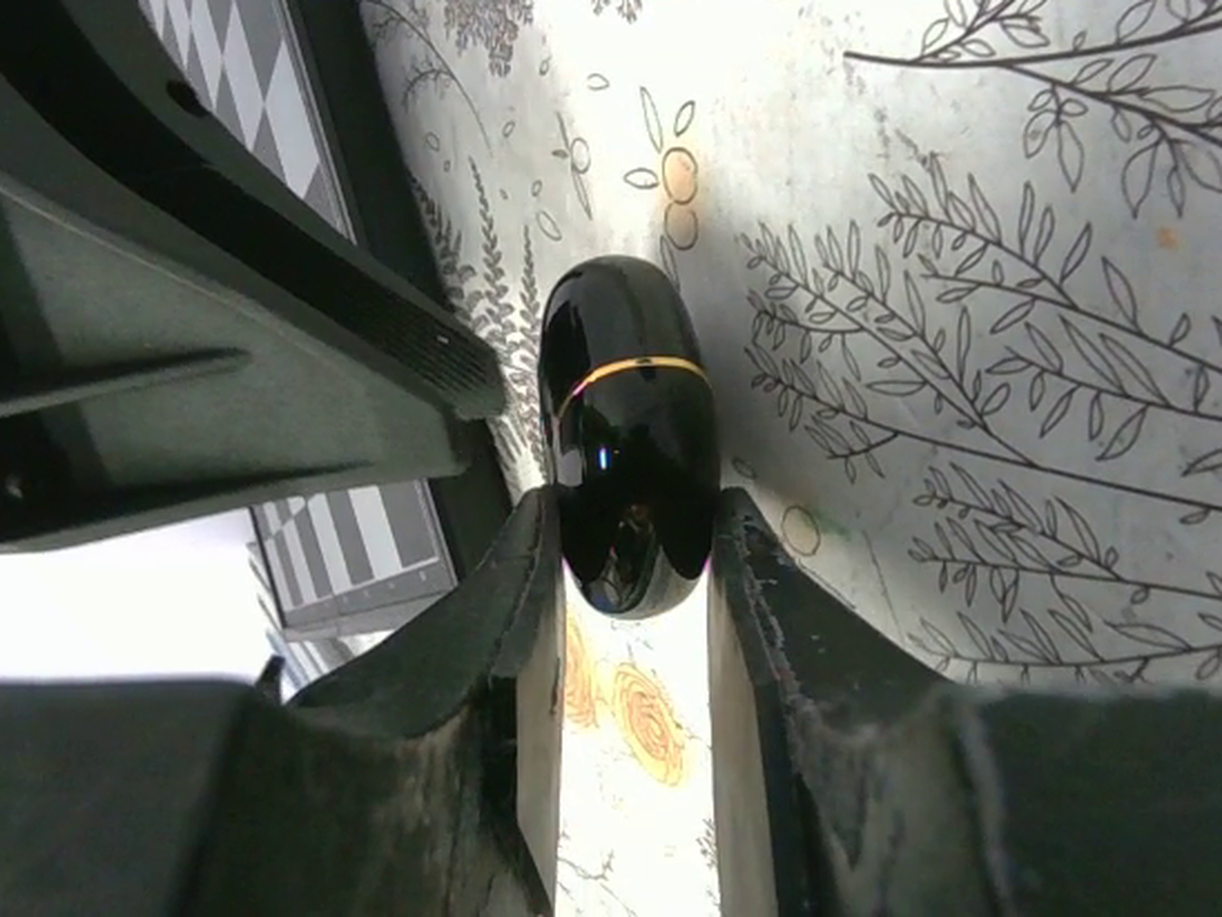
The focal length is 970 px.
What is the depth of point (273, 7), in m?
0.255
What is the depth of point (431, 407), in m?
0.147
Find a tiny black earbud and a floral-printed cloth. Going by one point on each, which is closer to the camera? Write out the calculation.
Tiny black earbud: pixel (627, 404), depth ~ 12.2 cm
Floral-printed cloth: pixel (1073, 137), depth ~ 9.6 cm
Depths: 9.6 < 12.2
Answer: floral-printed cloth
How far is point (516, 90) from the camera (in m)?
0.193
